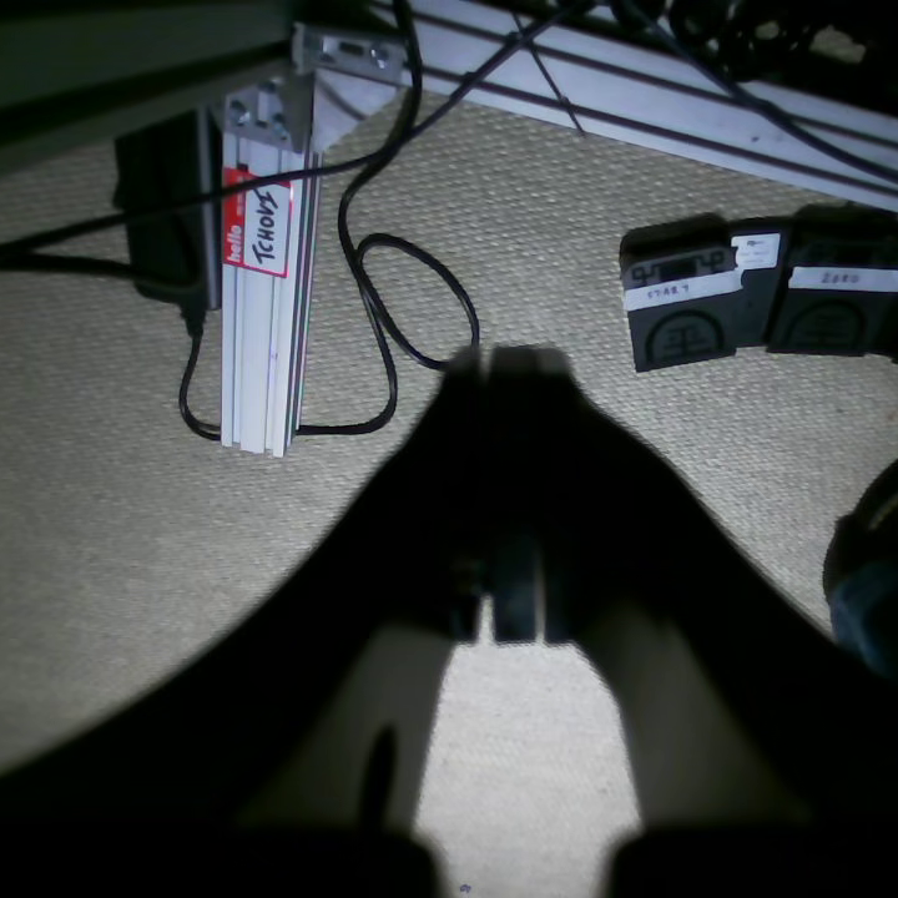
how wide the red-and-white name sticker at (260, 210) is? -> 5.2 centimetres
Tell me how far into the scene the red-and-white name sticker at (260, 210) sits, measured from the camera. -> 52.7 centimetres
